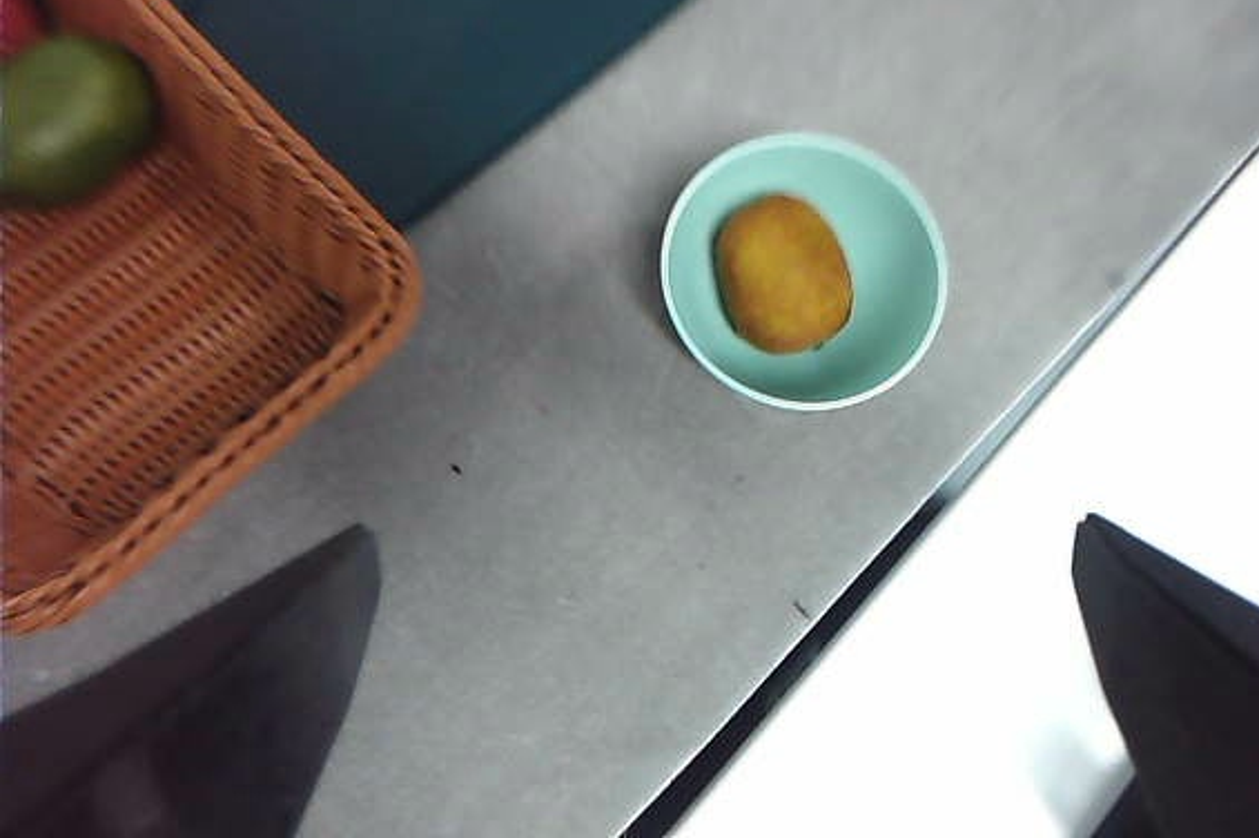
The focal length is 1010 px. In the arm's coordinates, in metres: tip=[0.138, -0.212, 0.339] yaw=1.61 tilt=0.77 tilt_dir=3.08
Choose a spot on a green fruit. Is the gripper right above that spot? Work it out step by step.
Green fruit: pixel (76, 114)
Spot straight below the gripper: (665, 682)
Gap right in the picture ≈ -0.238 m
Gap up in the picture ≈ 0.208 m
Picture right, in the arm's axes = (cos(yaw), sin(yaw)) = (cos(1.61), sin(1.61)) = (-0.039, 0.999)
Picture up, in the arm's axes = (-sin(yaw), cos(yaw)) = (-0.999, -0.039)
Move = gap right × picture right + gap up × picture up = -0.238 × (-0.039, 0.999) + 0.208 × (-0.999, -0.039) = (-0.199, -0.246) m
New position = tip + move = (0.138, -0.212) + (-0.199, -0.246) = (-0.061, -0.458) m
Length of the move = √((-0.199)² + (-0.246)²) = 0.316 m
Lined up (within 0.02 m)? 0.316 ≥ 0.02, so no
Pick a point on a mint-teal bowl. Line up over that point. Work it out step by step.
Mint-teal bowl: pixel (879, 215)
Spot straight below the gripper: (665, 682)
Gap right in the picture ≈ 0.091 m
Gap up in the picture ≈ 0.193 m
Picture right, in the arm's axes = (cos(yaw), sin(yaw)) = (cos(1.61), sin(1.61)) = (-0.039, 0.999)
Picture up, in the arm's axes = (-sin(yaw), cos(yaw)) = (-0.999, -0.039)
Move = gap right × picture right + gap up × picture up = 0.091 × (-0.039, 0.999) + 0.193 × (-0.999, -0.039) = (-0.196, 0.083) m
New position = tip + move = (0.138, -0.212) + (-0.196, 0.083) = (-0.058, -0.129) m
Length of the move = √((-0.196)² + 0.083²) = 0.213 m
Lined up before the move (within 0.02 m)? 0.213 ≥ 0.02, so no
